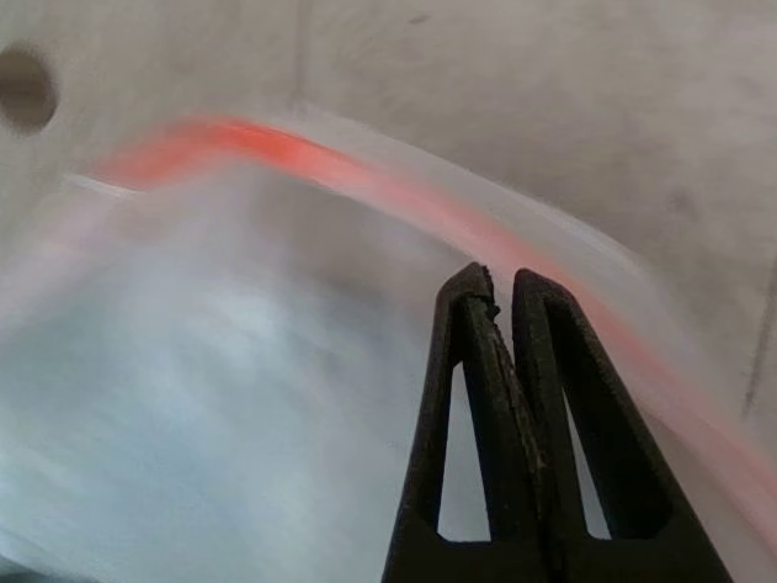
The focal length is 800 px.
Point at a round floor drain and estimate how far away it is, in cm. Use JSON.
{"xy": [19, 74], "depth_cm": 58.0}
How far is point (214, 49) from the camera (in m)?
0.528
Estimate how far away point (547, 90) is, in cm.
46.7
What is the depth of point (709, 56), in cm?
43.6
